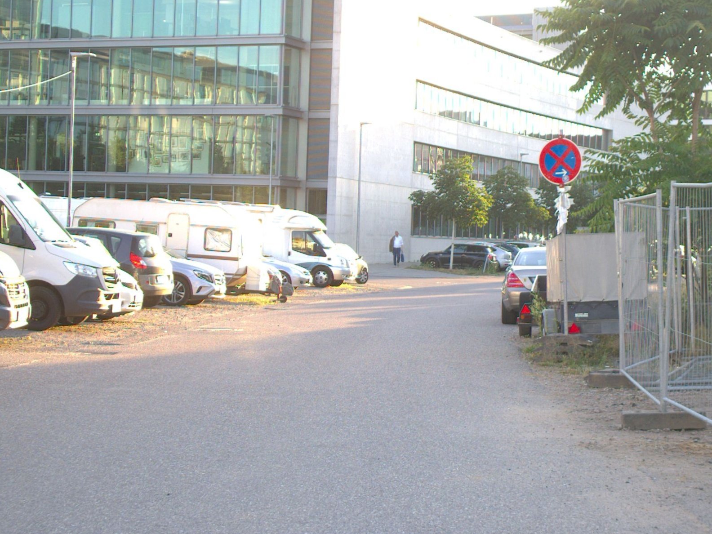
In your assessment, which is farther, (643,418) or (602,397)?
(602,397)

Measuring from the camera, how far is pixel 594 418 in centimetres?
1365

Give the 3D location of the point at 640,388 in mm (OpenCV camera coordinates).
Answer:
(2975, 1259, 16100)

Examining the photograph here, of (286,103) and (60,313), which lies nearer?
(60,313)

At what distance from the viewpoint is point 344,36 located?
77.1 m

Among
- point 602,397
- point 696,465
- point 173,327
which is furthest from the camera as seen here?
point 173,327

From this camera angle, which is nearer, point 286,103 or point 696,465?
point 696,465

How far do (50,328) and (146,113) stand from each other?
56185 mm

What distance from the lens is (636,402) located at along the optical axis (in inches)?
584

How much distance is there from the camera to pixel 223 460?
1056 centimetres

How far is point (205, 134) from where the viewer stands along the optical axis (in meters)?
77.9

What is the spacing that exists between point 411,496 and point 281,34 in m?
68.1

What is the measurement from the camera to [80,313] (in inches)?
959

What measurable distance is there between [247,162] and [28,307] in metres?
56.2

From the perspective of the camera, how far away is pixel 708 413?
41.4 feet

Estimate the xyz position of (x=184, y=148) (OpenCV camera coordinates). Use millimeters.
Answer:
(-8716, -5971, 78271)

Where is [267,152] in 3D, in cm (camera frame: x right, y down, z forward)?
(-437, -564, 7614)

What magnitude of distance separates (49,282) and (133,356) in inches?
215

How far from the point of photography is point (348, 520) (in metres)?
8.38

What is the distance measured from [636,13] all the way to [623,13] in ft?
1.46

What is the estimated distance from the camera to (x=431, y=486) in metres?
9.63

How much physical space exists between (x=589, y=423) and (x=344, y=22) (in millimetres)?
65410

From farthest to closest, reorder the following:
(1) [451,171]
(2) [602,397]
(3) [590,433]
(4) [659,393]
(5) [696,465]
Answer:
(1) [451,171] → (2) [602,397] → (4) [659,393] → (3) [590,433] → (5) [696,465]
